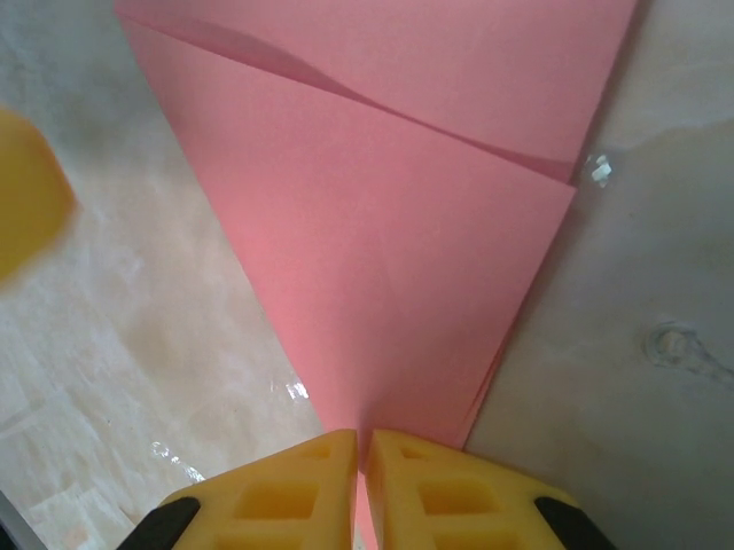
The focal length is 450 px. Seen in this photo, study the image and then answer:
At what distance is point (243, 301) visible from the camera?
0.340 ft

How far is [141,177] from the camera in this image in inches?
4.56

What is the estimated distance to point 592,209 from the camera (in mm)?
60

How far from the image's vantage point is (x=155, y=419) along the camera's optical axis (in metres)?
0.140

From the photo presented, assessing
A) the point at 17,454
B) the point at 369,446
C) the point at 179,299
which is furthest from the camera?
the point at 17,454

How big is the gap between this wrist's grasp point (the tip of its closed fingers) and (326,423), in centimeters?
1.1

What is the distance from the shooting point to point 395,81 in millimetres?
70

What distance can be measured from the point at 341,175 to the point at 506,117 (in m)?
0.029

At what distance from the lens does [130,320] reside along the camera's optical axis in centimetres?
13.5

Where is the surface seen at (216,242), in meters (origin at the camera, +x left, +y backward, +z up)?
(0.035, -0.105, 0.009)

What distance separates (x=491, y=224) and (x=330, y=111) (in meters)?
0.033

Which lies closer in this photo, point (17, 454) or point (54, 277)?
point (54, 277)

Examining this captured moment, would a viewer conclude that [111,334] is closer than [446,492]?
No

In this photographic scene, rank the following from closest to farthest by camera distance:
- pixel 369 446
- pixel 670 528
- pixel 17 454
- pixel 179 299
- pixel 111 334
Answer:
pixel 670 528 < pixel 369 446 < pixel 179 299 < pixel 111 334 < pixel 17 454

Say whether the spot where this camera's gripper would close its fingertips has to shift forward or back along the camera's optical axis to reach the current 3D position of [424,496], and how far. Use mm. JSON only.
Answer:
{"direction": "back", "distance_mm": 24}

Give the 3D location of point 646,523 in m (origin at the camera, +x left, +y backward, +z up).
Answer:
(-0.040, -0.064, -0.035)

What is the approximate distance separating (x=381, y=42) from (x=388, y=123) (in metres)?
0.012

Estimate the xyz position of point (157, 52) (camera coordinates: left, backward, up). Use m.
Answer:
(0.048, -0.101, 0.052)

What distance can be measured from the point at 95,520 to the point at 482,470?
191 mm

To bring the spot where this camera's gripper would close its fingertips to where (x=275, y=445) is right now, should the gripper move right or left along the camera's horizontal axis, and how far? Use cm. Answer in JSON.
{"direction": "left", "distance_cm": 2.3}

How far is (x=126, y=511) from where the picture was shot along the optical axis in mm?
169

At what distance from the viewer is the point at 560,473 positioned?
0.229 ft

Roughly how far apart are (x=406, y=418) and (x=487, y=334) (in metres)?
0.024

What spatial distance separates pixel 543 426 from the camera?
0.070 metres

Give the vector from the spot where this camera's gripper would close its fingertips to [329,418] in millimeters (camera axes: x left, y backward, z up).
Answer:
(9, -2, 6)
